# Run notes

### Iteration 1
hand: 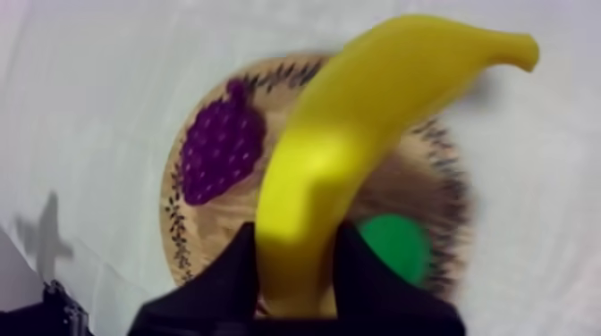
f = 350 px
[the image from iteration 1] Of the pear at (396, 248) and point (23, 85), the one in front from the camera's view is the pear at (396, 248).
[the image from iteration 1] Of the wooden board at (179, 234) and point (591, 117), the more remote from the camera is the wooden board at (179, 234).

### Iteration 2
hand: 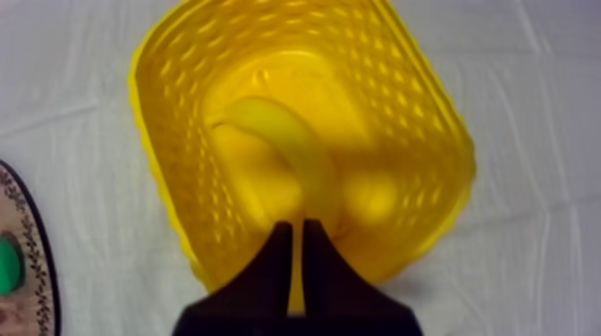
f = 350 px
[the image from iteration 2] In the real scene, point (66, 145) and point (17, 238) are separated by 4.9 in, point to point.
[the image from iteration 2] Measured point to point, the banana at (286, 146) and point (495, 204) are 7.9 in apart.
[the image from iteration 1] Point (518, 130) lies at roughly 10.3 in from the camera.
